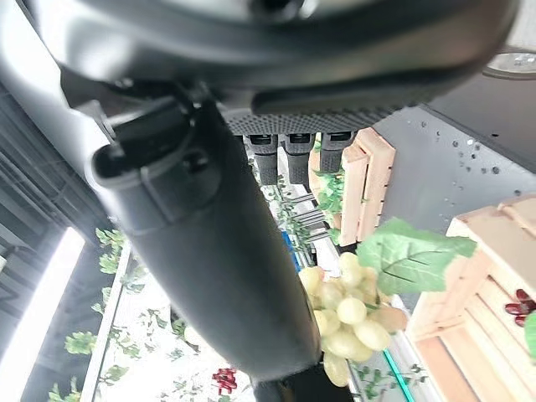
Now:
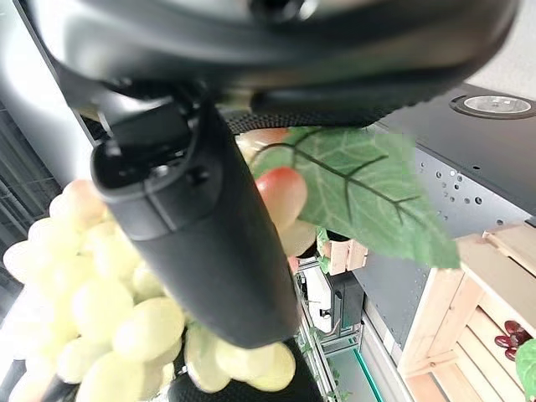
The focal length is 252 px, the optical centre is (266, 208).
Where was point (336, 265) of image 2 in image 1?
[346, 236]
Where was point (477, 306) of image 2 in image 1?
[488, 276]
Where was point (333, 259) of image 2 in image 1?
[343, 230]
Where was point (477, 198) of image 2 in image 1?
[495, 168]
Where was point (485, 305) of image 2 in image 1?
[496, 274]
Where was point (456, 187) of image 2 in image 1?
[474, 156]
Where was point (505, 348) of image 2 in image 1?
[515, 315]
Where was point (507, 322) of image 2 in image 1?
[518, 291]
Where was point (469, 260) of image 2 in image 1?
[482, 233]
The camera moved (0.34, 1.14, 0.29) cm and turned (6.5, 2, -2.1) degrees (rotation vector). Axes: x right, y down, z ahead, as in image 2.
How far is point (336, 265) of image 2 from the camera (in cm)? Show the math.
Match in image 1: (346, 236)
Lens distortion: small
Corrected for the turn = (346, 236) rotated by (-6.5, -2, 2.1) degrees = (336, 268)
Shift in y = 268 - 265 = 3 px, too small to triangulate
Depth ~ 81.7 cm
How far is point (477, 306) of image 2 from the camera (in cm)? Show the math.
Match in image 1: (488, 276)
Lens distortion: small
Corrected for the turn = (488, 276) rotated by (-6.5, -2, 2.1) degrees = (478, 313)
Shift in y = 313 - 306 = 7 px, too small to triangulate
Depth ~ 43.6 cm
